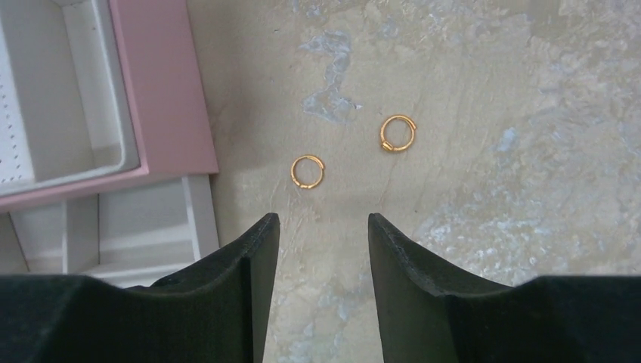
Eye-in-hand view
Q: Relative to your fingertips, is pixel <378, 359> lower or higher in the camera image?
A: Lower.
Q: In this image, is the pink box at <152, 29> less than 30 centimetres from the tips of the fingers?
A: Yes.
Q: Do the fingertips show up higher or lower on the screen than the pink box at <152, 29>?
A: Lower.
